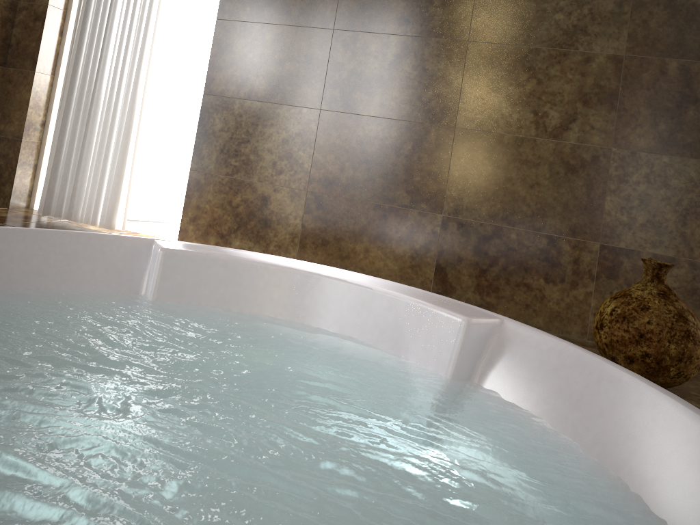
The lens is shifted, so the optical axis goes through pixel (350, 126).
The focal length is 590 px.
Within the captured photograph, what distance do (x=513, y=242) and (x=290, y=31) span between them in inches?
51.3

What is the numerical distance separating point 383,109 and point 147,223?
1730 mm

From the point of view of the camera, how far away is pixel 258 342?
132 centimetres

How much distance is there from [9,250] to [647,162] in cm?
207

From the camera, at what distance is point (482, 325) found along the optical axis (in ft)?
4.34

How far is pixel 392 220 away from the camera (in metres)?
2.42

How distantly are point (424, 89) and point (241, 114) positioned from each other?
84cm

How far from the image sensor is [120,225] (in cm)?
279

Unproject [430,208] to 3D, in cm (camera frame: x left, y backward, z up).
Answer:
(-32, -239, -33)

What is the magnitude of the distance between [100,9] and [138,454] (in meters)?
2.55

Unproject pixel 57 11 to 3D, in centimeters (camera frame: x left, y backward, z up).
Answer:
(155, -314, 61)

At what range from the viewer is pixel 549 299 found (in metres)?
2.22

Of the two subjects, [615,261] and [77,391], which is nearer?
[77,391]

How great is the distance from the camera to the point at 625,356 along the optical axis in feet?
4.14

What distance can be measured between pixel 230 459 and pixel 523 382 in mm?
672

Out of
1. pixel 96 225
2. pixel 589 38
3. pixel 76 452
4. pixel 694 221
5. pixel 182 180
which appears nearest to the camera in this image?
pixel 76 452

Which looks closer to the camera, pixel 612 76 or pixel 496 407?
pixel 496 407

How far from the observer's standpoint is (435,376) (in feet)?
4.21

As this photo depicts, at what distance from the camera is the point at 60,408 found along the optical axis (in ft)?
2.85

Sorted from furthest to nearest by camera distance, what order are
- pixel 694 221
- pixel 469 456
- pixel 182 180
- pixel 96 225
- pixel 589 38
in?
pixel 182 180
pixel 96 225
pixel 589 38
pixel 694 221
pixel 469 456

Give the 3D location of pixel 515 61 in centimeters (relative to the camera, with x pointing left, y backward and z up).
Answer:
(-66, -235, 26)

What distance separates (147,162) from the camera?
3.51 m
